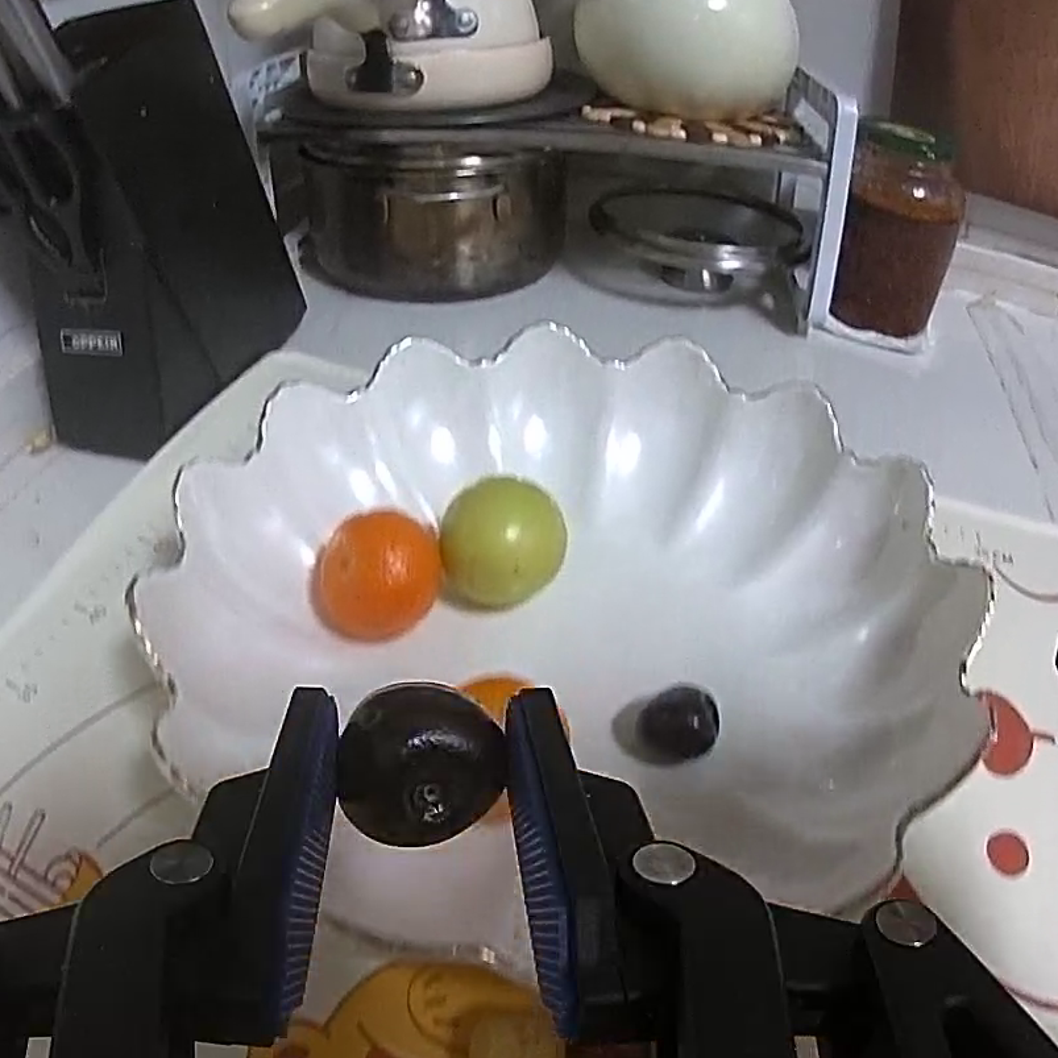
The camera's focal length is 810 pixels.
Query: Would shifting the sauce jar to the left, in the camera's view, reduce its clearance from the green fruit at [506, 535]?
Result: yes
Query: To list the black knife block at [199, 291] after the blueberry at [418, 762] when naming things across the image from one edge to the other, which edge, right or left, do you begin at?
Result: right
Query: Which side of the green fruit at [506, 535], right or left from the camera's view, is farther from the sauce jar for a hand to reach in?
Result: left
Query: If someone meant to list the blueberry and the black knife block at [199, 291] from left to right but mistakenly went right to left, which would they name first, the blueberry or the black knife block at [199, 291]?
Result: the blueberry
